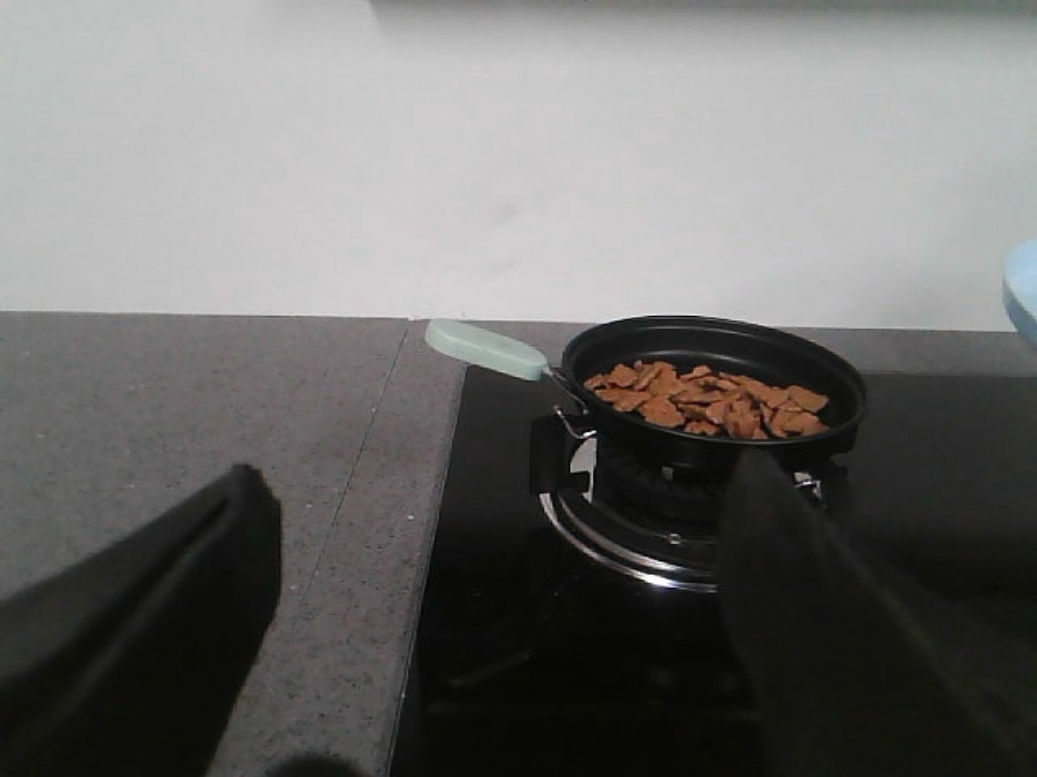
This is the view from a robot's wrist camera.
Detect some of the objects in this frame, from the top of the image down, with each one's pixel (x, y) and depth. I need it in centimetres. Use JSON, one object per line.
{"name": "black frying pan", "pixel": [772, 355], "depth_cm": 49.9}
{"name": "brown food piece", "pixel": [624, 376], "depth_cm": 47.1}
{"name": "brown food piece", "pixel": [807, 399], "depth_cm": 44.9}
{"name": "brown food piece", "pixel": [658, 411], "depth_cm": 43.6}
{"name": "brown food piece", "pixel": [804, 423], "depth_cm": 42.2}
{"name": "black gas stove", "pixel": [569, 624], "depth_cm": 38.5}

